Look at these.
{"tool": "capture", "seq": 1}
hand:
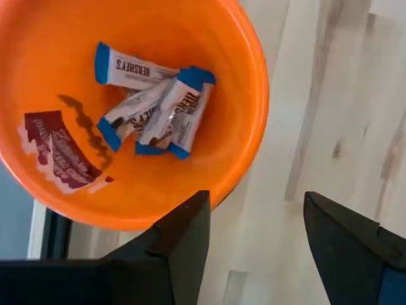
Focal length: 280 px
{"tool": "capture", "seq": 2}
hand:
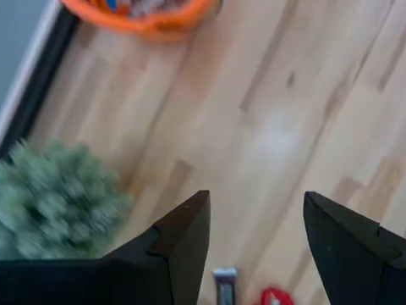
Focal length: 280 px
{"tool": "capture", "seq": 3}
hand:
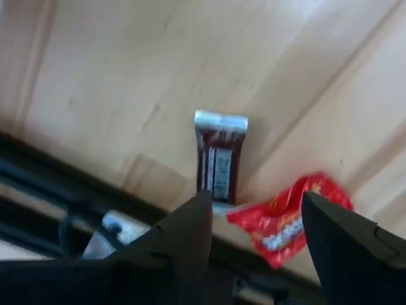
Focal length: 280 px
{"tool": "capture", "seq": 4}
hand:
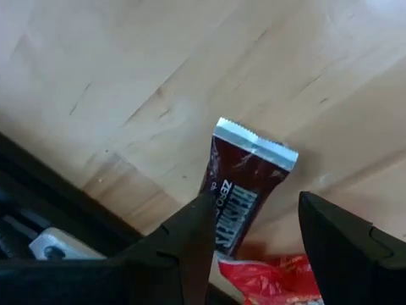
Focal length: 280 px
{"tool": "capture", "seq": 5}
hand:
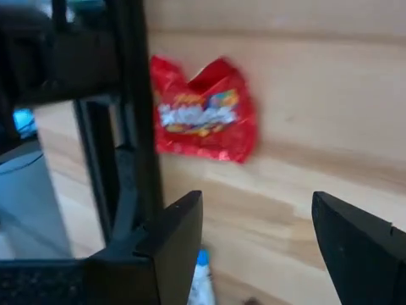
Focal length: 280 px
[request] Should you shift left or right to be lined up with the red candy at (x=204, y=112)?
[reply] left
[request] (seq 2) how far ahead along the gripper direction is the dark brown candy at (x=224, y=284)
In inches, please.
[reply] 7.8
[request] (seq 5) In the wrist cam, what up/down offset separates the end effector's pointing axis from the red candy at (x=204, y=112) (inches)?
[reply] up 0.9
